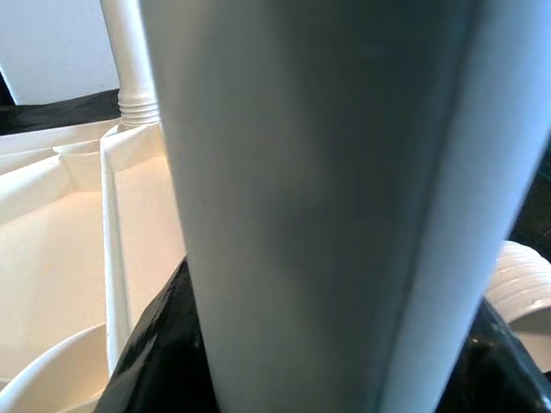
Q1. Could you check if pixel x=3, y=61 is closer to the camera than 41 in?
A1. Yes.

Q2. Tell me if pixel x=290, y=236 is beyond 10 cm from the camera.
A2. No.

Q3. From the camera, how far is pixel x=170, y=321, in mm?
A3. 63

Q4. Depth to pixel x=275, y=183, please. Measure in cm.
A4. 4.5

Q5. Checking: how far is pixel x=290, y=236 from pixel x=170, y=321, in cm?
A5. 3.1

